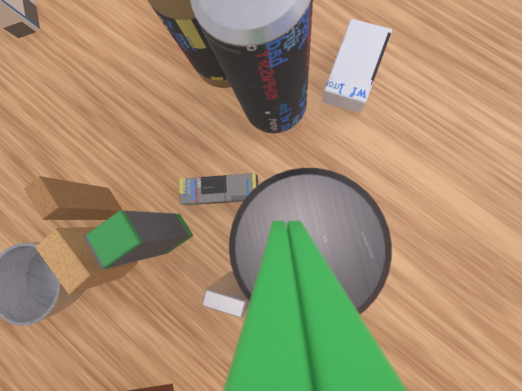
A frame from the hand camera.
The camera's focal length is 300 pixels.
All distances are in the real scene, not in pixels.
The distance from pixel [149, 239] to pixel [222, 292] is 5.5 centimetres.
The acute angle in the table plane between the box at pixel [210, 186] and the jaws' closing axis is 3°.
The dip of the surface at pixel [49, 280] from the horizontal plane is 0°.
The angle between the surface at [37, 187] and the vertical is 90°.
